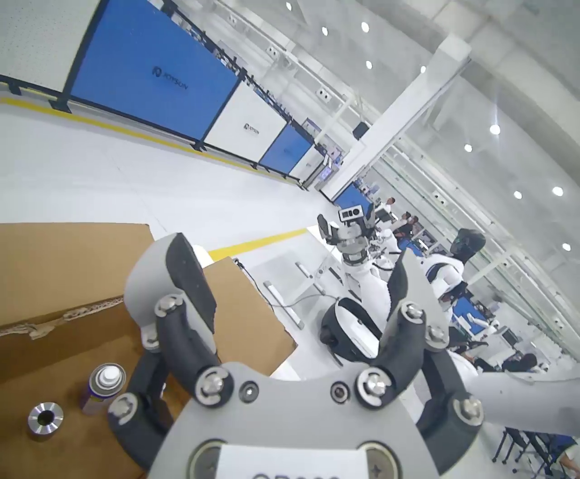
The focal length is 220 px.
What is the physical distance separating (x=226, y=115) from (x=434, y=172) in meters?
6.464

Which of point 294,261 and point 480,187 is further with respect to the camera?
point 480,187

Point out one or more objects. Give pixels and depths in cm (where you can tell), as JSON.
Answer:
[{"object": "steel cylinder", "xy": [44, 417]}, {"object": "purple spray can", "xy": [106, 379], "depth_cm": 26.6}]

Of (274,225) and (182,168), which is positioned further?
(274,225)

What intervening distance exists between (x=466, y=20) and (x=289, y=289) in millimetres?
5867

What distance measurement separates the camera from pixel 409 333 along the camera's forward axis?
74mm

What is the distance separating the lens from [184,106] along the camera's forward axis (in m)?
2.330

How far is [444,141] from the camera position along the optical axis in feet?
20.062

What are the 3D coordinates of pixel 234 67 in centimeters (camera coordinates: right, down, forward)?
(-67.4, -191.1, 232.4)

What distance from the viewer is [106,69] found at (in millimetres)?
1653

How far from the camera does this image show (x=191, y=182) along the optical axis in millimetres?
2217

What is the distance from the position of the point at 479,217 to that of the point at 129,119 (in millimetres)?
8373

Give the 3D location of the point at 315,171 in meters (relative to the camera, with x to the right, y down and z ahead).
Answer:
(0.541, -1.787, 5.681)

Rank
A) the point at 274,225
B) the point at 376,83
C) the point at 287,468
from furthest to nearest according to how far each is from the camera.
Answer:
the point at 376,83, the point at 274,225, the point at 287,468

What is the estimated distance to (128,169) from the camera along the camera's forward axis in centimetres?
168.9

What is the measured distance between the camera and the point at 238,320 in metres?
0.374

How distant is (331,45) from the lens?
5592 millimetres

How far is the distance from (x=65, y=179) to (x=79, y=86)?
1048 millimetres
